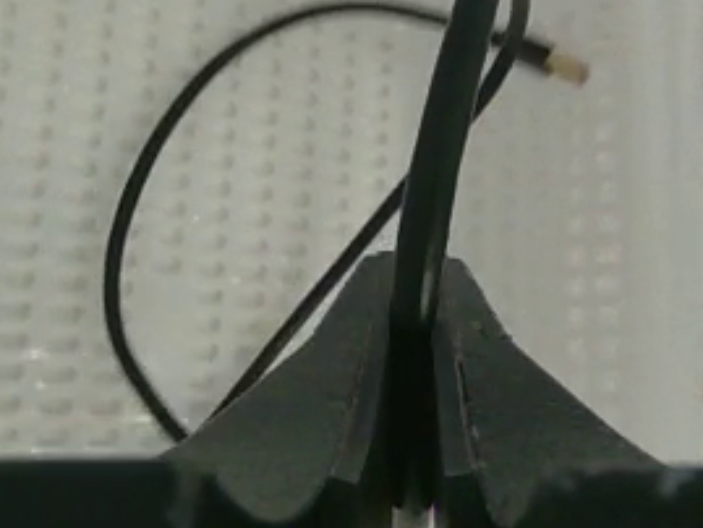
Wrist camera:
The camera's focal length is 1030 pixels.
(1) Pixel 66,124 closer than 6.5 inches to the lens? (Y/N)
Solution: N.
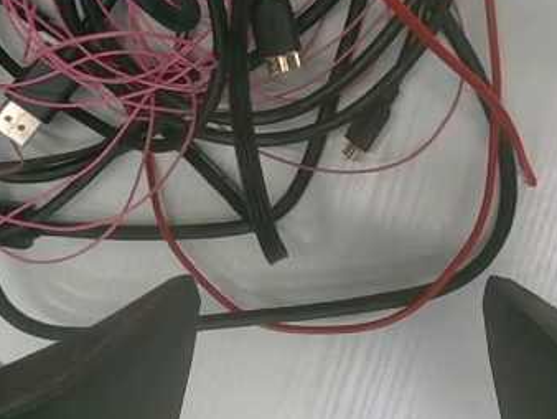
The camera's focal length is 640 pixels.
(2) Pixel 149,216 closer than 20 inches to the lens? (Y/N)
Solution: Y.
